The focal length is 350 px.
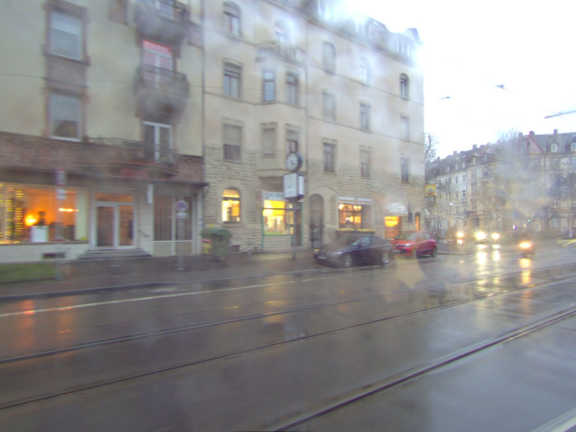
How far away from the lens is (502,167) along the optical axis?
44494 mm

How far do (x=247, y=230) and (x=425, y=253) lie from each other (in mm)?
10753

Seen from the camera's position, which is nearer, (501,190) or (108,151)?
(108,151)

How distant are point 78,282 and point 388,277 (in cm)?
894

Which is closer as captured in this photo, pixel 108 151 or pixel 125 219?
pixel 108 151

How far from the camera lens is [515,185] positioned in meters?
49.0

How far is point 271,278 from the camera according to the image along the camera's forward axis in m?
21.3

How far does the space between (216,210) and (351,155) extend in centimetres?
1170

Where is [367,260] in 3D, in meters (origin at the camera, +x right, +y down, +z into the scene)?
(3.91, 2.12, 17.66)

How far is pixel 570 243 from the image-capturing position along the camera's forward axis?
99.0ft

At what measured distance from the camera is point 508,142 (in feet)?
145

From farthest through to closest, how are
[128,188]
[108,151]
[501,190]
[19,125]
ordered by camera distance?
[501,190]
[128,188]
[108,151]
[19,125]

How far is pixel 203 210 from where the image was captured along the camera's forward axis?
749 inches

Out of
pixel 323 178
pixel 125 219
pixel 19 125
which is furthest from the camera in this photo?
pixel 323 178

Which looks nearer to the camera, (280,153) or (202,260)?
(202,260)

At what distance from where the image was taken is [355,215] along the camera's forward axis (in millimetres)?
28402

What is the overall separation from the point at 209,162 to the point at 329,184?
9.15 metres

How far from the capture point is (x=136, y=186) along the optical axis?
17331mm

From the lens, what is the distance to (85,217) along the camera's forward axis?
1559 cm

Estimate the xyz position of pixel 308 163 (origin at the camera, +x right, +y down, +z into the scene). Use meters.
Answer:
(1.34, -3.37, 23.77)

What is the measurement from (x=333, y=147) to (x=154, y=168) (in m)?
12.9

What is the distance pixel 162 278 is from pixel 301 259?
7274mm

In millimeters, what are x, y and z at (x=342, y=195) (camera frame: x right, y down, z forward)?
(3917, -1425, 25599)
